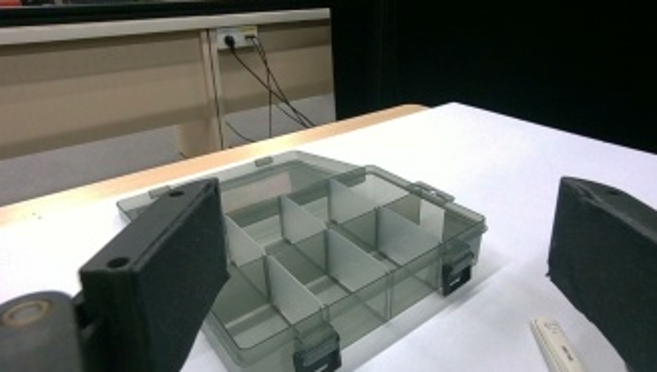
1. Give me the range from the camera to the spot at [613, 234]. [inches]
3.1
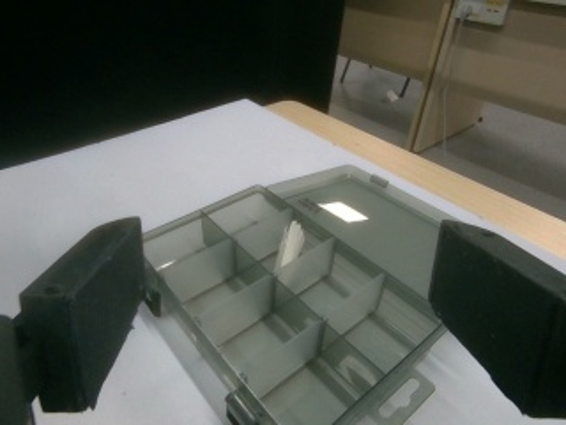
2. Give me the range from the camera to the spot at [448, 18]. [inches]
58.9
